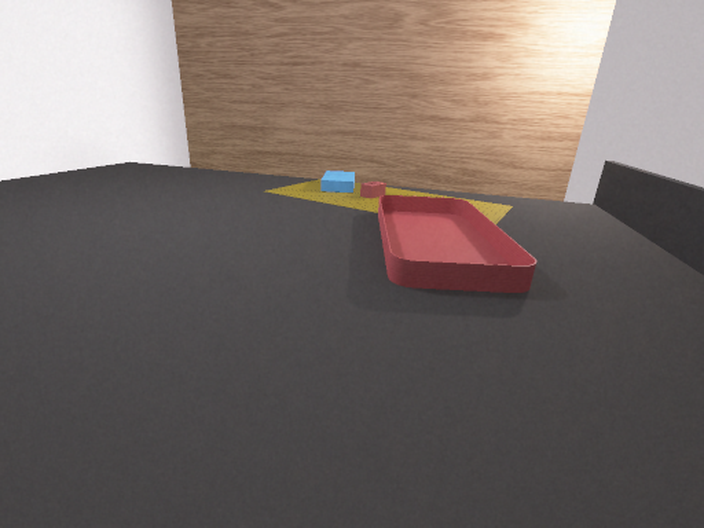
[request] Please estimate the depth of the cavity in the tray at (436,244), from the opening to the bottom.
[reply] roughly 1.4 inches
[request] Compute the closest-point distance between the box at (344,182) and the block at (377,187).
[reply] roughly 1.5 inches
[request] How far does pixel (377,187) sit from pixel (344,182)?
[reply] roughly 3.7 inches
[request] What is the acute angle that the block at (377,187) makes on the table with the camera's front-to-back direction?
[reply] roughly 37 deg
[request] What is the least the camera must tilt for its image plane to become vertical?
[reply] roughly 22 deg
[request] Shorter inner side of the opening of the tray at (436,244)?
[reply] roughly 7.2 inches
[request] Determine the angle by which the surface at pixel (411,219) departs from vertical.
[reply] roughly 90 deg
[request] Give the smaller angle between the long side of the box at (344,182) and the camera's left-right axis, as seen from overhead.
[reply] roughly 88 deg
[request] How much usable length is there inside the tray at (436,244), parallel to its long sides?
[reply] roughly 15.0 inches
